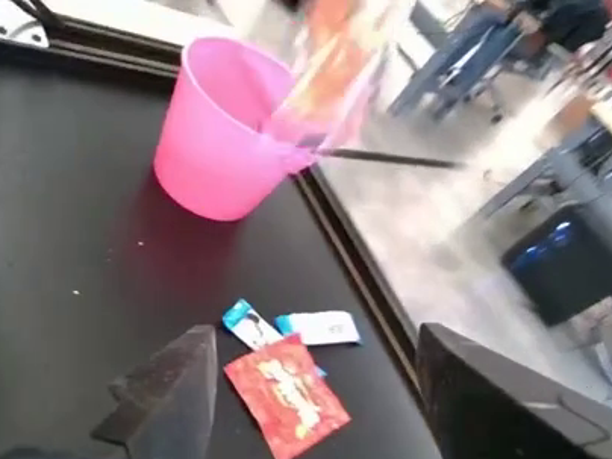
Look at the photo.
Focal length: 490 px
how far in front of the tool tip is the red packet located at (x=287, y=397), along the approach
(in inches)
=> 9.0 in
